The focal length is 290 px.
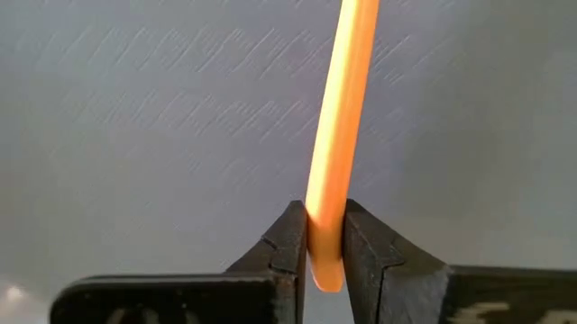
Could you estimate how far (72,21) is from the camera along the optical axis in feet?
0.357

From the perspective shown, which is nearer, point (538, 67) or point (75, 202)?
point (538, 67)

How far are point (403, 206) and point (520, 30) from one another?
72 mm

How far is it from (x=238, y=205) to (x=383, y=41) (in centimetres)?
8.7

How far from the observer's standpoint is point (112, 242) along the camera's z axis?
0.486 ft

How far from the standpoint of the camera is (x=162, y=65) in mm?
111

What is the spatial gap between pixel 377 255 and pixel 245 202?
74mm

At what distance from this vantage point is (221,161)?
123 millimetres

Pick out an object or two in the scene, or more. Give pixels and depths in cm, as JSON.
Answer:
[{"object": "fork", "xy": [338, 135], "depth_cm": 8.8}]

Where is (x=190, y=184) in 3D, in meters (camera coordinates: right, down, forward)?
(-0.046, 0.010, 0.129)

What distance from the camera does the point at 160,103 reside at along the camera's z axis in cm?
11.7

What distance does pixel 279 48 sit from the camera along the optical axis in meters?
0.103

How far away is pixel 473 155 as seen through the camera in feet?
0.355

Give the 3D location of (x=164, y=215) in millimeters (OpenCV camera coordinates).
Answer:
(-61, 25, 137)

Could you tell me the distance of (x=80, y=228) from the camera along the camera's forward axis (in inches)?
5.80

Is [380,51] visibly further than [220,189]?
No

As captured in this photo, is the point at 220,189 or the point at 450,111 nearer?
the point at 450,111

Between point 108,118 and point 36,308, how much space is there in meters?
0.144
